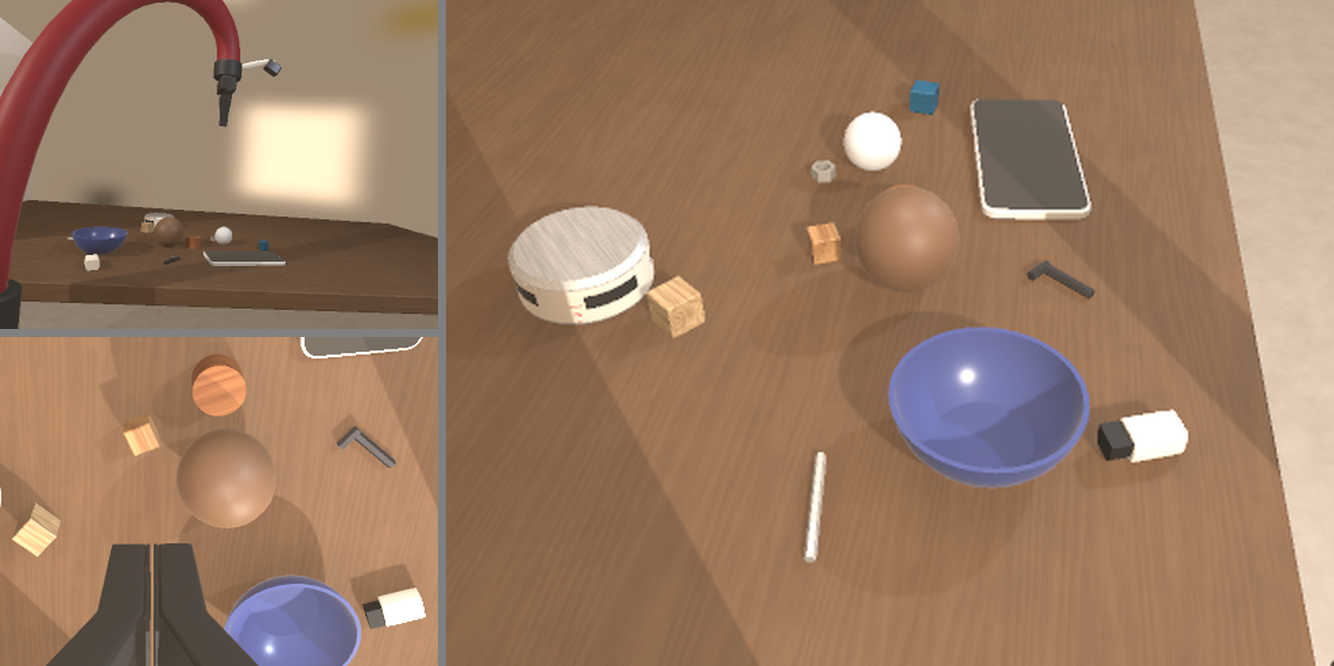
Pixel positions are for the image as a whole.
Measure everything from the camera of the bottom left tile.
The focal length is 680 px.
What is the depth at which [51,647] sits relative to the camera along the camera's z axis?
1.870ft

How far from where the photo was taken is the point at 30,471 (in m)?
0.48

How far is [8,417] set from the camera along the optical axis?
0.46 metres

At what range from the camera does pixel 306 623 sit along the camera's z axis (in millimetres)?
566

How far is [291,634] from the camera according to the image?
570mm

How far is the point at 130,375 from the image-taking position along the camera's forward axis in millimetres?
453

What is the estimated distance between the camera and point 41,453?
47.8 cm

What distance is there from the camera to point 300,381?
46.4 cm
